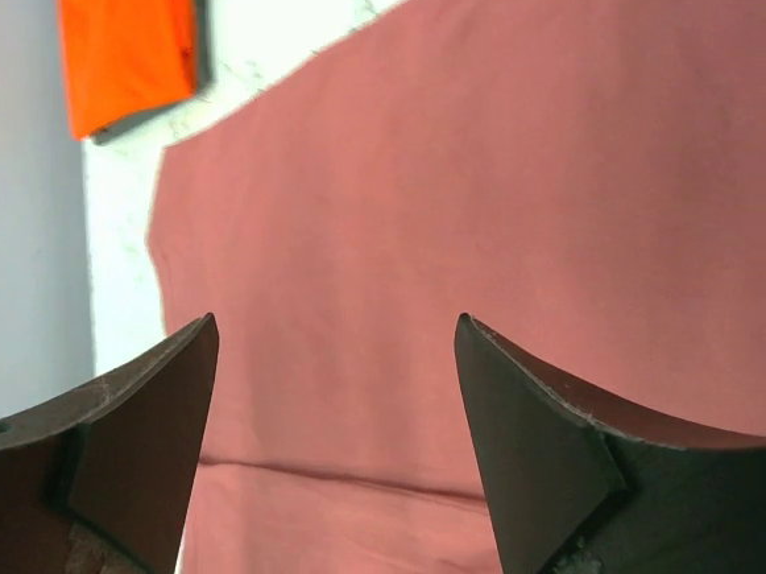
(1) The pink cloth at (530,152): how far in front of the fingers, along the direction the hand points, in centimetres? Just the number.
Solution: 10.7
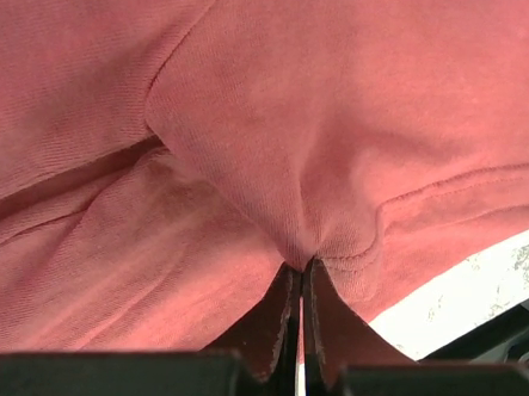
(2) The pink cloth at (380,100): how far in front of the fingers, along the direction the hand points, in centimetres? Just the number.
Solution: 3.7
